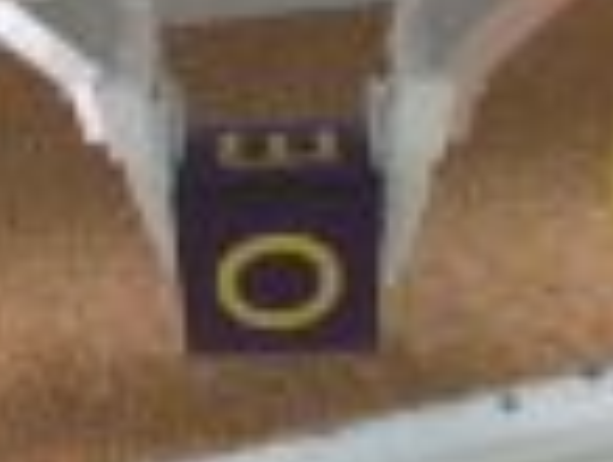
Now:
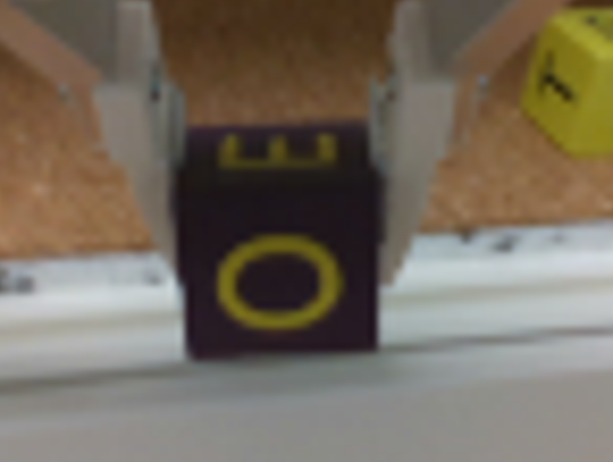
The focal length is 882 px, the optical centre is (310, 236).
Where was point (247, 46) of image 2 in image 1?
hidden
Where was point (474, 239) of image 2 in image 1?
[603, 376]
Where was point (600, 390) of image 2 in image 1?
out of view
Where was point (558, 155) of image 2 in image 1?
out of view
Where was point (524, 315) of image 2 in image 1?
out of view
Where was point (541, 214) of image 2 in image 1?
out of view
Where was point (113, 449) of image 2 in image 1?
out of view
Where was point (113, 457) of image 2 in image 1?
out of view
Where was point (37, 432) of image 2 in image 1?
out of view
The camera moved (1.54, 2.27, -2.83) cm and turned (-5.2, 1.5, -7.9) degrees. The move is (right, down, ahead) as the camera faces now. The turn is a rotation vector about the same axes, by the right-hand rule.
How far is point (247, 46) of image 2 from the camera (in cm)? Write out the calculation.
Same point in image 1: hidden, so can't triangulate
Estimated depth ≈ 33.0 cm
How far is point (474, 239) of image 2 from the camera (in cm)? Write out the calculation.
Same point in image 1: (603, 376)
Lens distortion: small
With the camera's turn undone = (603, 376) rotated by (5.2, -1.5, 7.9) degrees = (558, 331)
Parallax in y = 331 − 239 = 92 px
Pixels from centre = 331 − 236 = 95 px
Depth = (focal length × move down − pixels from centre × move ahead) / parallax = (882 × 2.27 − 95 × (-2.83)) / 92 = (2002.14 − (-268.85)) / 92 = 2270.99 / 92 = 24.7 cm
